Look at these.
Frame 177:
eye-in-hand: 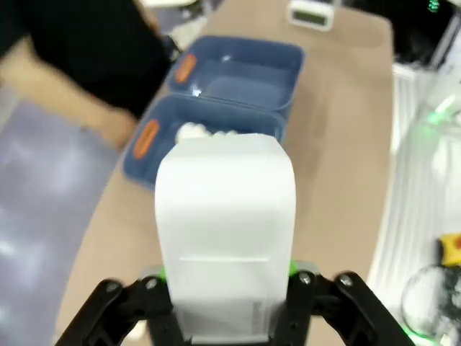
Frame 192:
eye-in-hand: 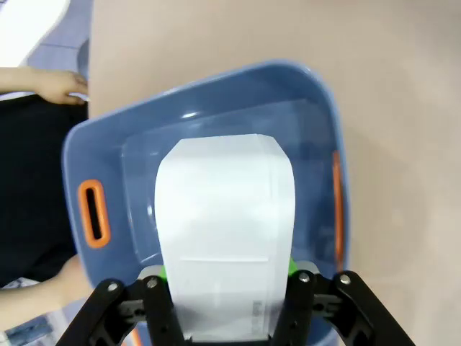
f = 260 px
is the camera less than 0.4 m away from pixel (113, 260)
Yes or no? yes
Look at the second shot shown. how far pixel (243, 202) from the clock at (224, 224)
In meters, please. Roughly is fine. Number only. 0.01
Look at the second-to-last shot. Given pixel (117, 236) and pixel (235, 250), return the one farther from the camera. pixel (117, 236)
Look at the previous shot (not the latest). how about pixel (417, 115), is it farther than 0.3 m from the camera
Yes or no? yes
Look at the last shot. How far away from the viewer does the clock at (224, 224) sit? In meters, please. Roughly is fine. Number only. 0.09
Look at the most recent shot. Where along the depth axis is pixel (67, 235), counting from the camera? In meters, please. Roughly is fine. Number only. 0.45
